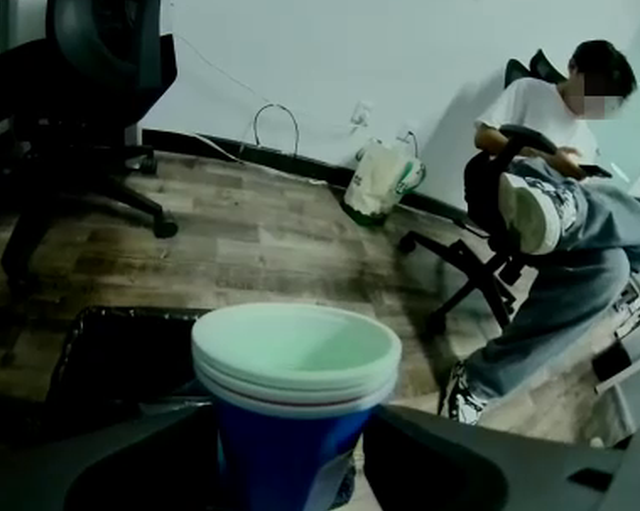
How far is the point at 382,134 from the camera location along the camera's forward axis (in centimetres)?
115.3

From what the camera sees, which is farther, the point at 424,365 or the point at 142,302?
the point at 424,365

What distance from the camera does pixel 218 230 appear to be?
0.74 m

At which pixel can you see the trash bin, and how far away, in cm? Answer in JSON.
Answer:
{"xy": [112, 358], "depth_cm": 20.8}

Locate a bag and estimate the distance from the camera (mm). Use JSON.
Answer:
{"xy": [382, 179], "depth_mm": 998}

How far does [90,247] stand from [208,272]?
0.33m

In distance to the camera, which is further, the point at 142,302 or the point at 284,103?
the point at 284,103

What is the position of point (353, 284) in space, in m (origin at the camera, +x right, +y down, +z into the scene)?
(0.108, 0.091, 0.813)

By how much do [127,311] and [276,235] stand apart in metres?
0.64

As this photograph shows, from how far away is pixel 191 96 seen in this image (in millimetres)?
828

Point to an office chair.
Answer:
[90,37]

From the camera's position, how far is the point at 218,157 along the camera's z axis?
3.393 feet

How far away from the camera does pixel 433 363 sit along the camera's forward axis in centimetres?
71.1

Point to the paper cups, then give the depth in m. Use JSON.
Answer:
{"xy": [296, 398], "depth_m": 0.053}

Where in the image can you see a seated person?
(566,218)

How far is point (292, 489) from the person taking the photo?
2.49 inches

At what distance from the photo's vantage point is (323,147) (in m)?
1.14

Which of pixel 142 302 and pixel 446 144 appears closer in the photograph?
pixel 142 302

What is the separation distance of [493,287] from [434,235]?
0.52 meters

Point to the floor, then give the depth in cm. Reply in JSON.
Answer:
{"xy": [259, 218], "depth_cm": 85.6}

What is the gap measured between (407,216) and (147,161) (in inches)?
49.36

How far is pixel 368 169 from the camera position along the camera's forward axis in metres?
1.03

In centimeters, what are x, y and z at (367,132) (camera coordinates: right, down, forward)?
(22.0, -56.4, 113.4)
